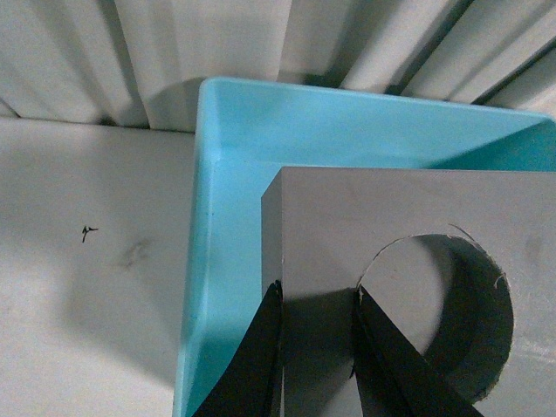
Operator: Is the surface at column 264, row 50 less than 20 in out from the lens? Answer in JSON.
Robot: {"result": true}
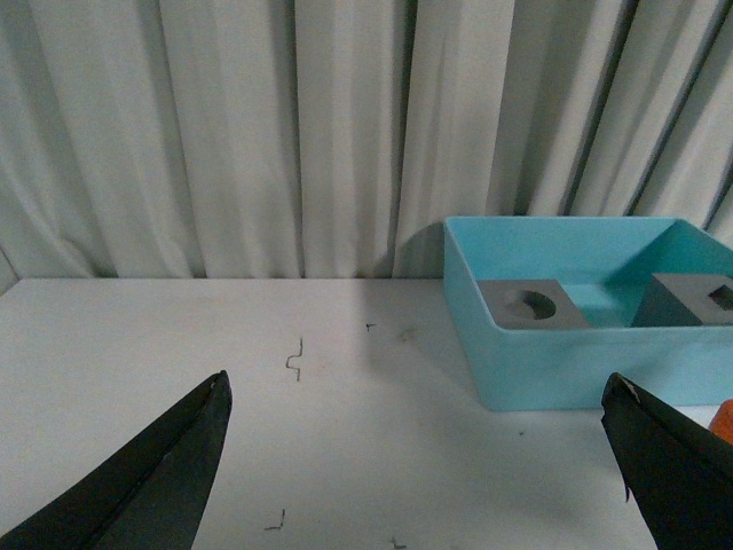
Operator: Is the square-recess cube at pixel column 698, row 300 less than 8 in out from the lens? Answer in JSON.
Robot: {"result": false}
